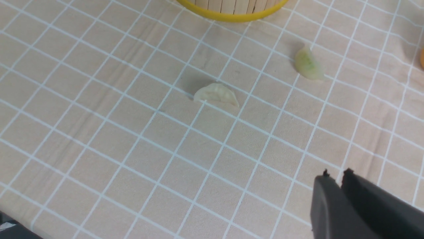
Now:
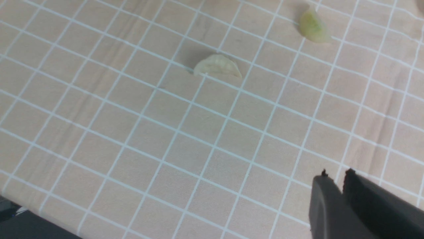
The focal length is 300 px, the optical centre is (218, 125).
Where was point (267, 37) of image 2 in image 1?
[264, 70]
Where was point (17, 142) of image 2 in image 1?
[16, 154]
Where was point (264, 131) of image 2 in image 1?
[258, 160]
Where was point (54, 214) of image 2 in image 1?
[45, 229]
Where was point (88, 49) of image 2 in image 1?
[94, 69]
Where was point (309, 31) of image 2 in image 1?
[304, 68]
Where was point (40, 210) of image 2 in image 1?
[32, 224]
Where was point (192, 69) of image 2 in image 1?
[192, 96]
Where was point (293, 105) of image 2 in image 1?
[286, 137]
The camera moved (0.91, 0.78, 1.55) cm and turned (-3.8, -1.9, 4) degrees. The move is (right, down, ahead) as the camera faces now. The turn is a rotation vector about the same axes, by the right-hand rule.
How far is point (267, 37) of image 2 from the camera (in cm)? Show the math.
In image 1: (264, 70)
Lens distortion: small
With the camera's turn undone = (264, 70) rotated by (3.8, 1.9, -4) degrees = (270, 45)
Disparity in y = 45 - 37 = 8 px, too small to triangulate
Estimated depth ≈ 40.8 cm
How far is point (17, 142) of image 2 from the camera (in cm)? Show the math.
In image 1: (16, 154)
Lens distortion: small
With the camera's turn undone = (16, 154) rotated by (3.8, 1.9, -4) degrees = (33, 147)
Disparity in x = 33 - 17 = 16 px
Pixels from centre = 33 - 218 = -185 px
Depth = (focal length × move right - pixels from centre × move ahead) / disparity = (300 × 0.91 - (-185) × 1.55) / 16 = (273 - (-286.75)) / 16 = 559.75 / 16 = 35.0 cm
